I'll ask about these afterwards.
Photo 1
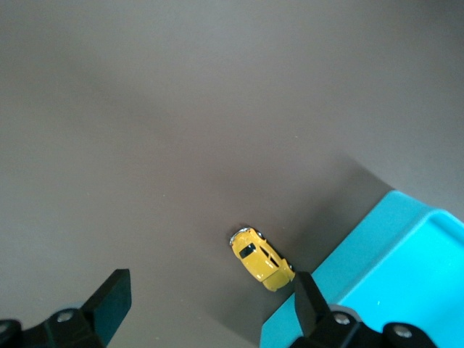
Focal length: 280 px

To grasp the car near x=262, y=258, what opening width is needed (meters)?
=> 0.05
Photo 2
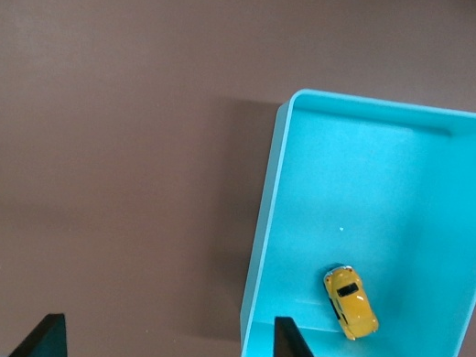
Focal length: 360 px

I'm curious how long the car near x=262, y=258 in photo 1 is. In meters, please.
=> 0.11
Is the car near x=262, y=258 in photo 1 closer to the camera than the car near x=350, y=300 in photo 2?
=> Yes
